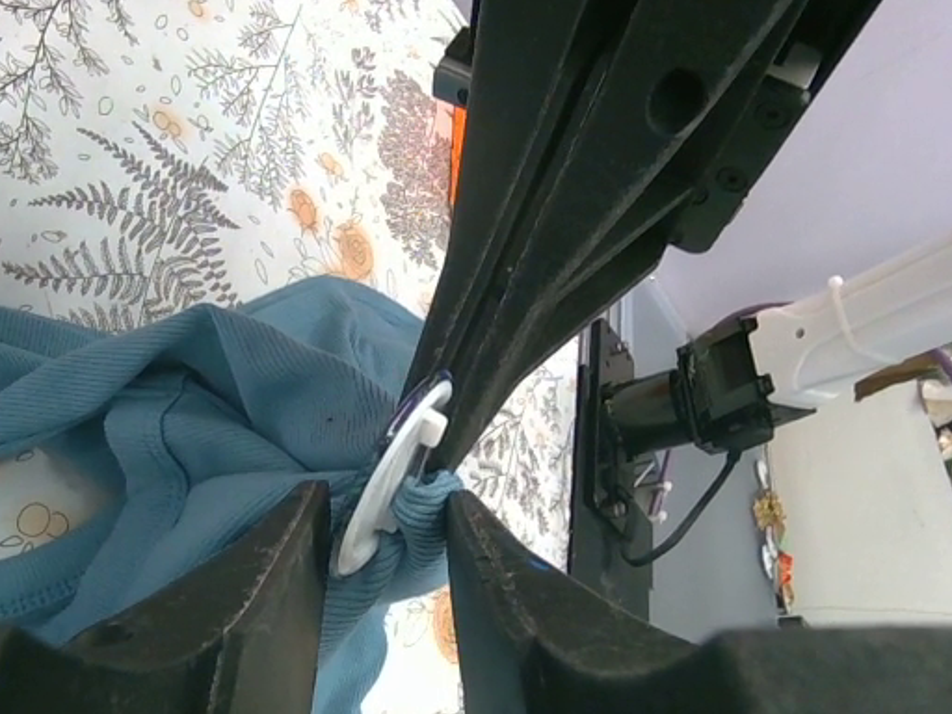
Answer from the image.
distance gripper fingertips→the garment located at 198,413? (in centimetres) ~9.7 centimetres
